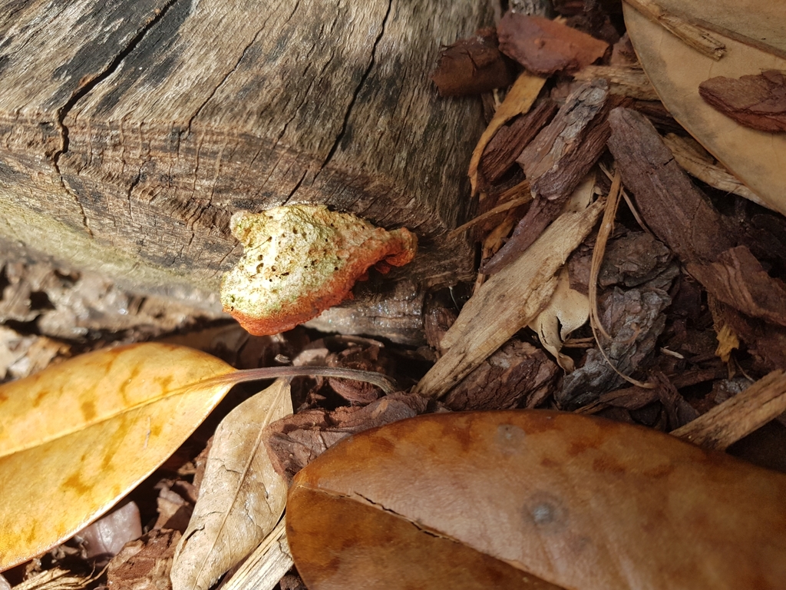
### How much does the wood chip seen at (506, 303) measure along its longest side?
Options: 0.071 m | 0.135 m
0.071 m

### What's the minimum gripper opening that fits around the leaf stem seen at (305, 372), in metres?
0.003 m

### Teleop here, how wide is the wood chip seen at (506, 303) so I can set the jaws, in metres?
0.016 m

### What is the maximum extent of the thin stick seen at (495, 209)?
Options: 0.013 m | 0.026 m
0.026 m

